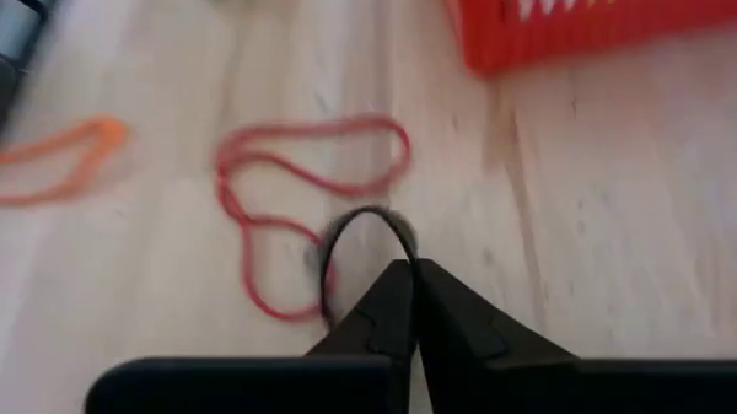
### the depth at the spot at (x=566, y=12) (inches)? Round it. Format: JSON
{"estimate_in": 5}

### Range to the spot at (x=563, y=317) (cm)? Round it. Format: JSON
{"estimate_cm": 12}

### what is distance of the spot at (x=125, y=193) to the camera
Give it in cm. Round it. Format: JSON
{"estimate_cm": 16}

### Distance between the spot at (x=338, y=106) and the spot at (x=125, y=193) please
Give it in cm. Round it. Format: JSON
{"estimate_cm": 10}

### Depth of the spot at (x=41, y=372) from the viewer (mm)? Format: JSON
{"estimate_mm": 138}

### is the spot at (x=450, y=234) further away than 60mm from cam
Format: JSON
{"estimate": true}

